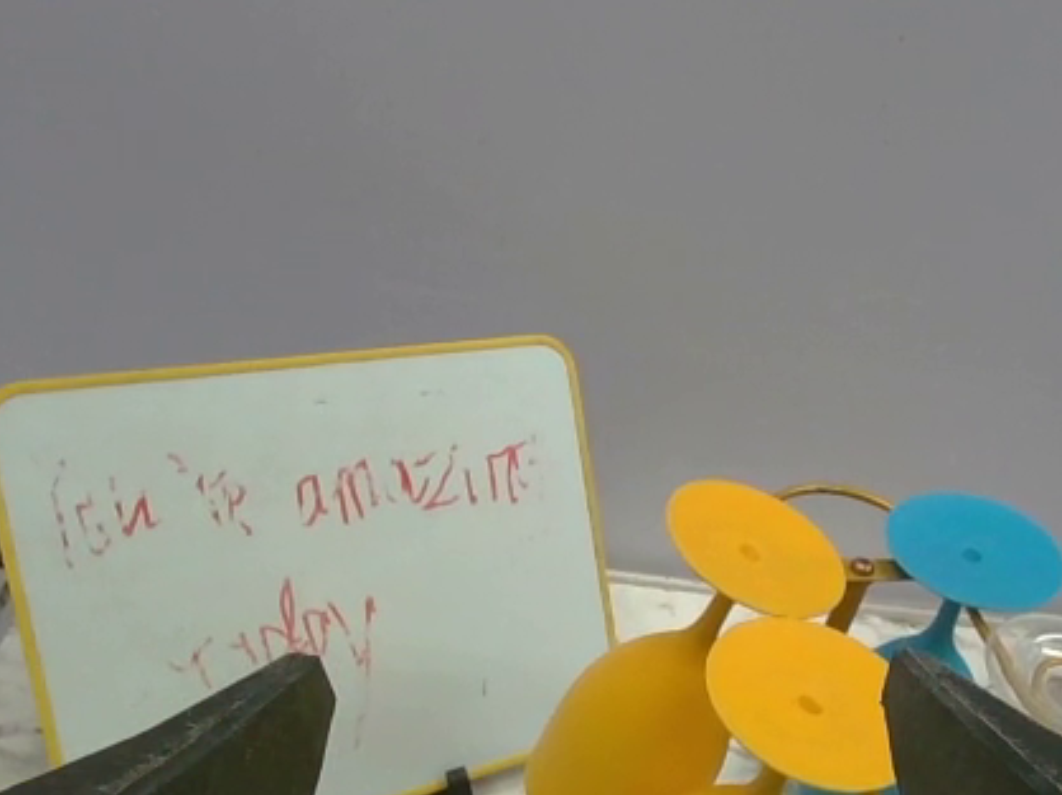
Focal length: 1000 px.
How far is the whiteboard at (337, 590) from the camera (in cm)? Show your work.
Physical size ≈ 34.6 cm
Opposite edges: (20, 619), (602, 567)
Size in the image = √((602 − 20)² + (619 − 567)²) = 584 px
Depth = focal length × physical size / size in the image = 1000 × 34.6 / 584 = 59.2 cm
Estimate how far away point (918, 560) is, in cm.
40.2
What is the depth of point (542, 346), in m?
0.665
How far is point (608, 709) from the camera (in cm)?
42.1
